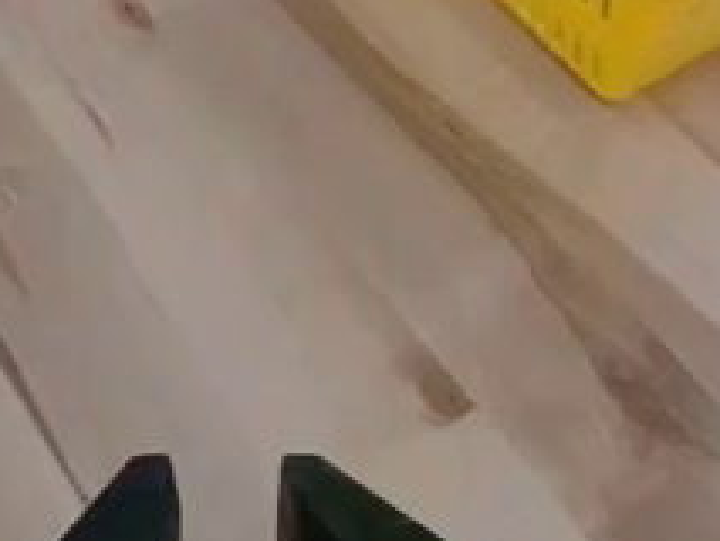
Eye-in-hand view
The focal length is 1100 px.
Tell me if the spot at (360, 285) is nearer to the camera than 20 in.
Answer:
Yep.
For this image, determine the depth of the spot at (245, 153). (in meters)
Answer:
It's roughly 0.293 m from the lens.
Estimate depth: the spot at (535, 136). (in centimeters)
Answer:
29.8 cm or so.
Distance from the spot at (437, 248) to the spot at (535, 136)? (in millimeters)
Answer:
Best guess: 43 mm.
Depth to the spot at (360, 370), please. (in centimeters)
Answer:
Roughly 26.1 cm from the viewpoint.
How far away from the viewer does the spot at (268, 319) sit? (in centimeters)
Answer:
It's roughly 26.7 cm from the lens.
